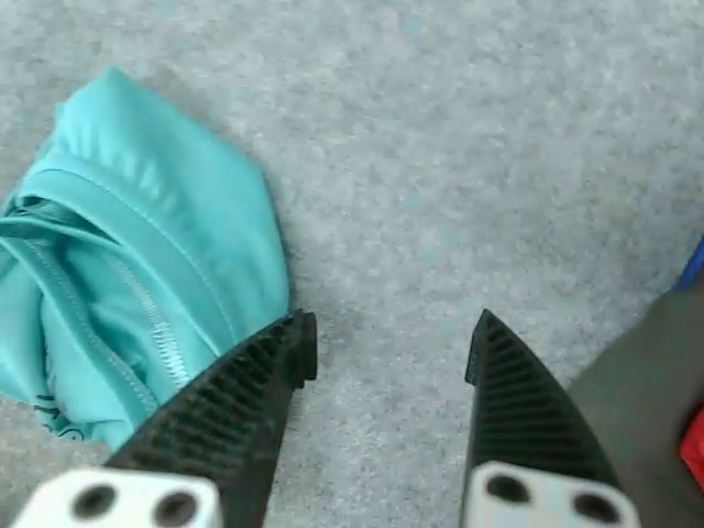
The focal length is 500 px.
How far is the spot at (52, 103) located from the spot at (494, 52) in inches? approximately 8.2in
How distant is the spot at (215, 180) from the spot at (548, 85) in inches? approximately 6.2in
What's the range from the camera to the spot at (271, 99) in inches? approximately 9.2in
how far away is the spot at (548, 85) from the camera in this shot
(in inches) approximately 9.1in
camera to the spot at (215, 180) distance pls
(in inches) approximately 8.8in
Kindly provide the distance between the spot at (271, 99) and the spot at (169, 323). (in inches) approximately 4.4in
